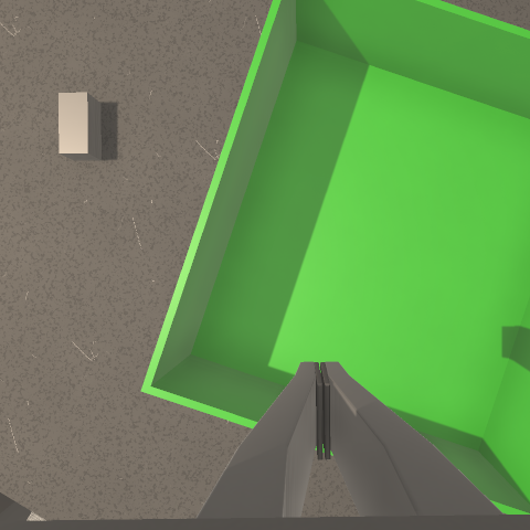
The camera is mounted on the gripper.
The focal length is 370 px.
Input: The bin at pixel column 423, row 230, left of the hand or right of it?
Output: Right
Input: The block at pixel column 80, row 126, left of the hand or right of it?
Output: Left
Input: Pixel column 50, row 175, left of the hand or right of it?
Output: Left
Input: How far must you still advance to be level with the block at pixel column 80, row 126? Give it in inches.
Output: Approximately 6.9 inches
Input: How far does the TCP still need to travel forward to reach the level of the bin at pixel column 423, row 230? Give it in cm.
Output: Approximately 18.9 centimeters
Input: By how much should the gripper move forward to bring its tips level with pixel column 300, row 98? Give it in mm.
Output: Approximately 193 millimeters
